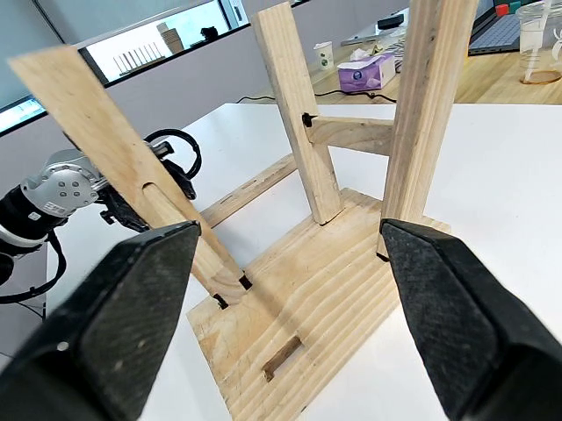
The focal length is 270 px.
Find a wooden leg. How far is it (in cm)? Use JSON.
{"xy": [274, 24], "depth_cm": 22.8}
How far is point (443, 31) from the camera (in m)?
0.12
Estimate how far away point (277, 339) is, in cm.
22.4
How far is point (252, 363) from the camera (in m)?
0.22
